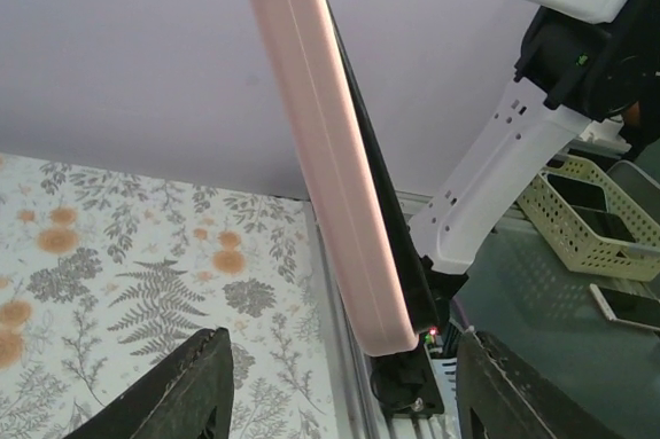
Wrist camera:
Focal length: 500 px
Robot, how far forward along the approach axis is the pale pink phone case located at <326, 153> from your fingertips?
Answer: 1.1 cm
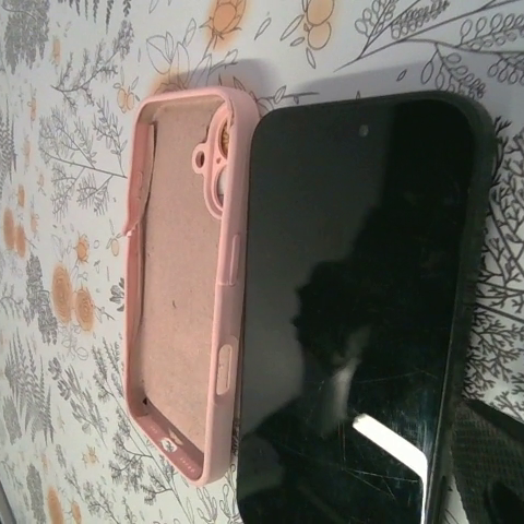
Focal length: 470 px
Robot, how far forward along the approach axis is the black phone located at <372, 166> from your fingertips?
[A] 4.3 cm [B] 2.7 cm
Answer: [A] 4.3 cm
